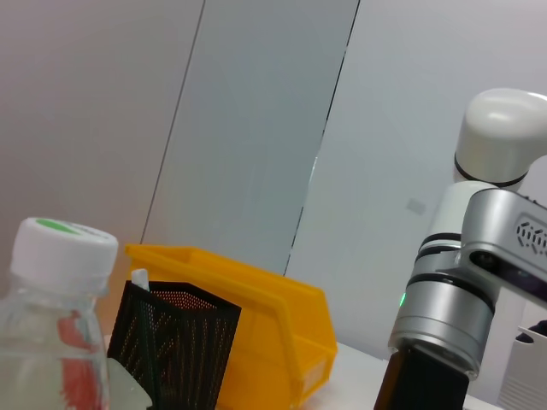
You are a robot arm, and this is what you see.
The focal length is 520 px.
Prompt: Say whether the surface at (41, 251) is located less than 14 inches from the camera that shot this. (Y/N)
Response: Y

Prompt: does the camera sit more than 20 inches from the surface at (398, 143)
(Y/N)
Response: Y

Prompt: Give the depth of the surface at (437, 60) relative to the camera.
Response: 36.4 inches

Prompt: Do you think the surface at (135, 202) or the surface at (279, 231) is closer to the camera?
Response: The surface at (135, 202)

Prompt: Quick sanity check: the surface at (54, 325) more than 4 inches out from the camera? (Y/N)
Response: Y

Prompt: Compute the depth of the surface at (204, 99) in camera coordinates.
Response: 26.4 inches

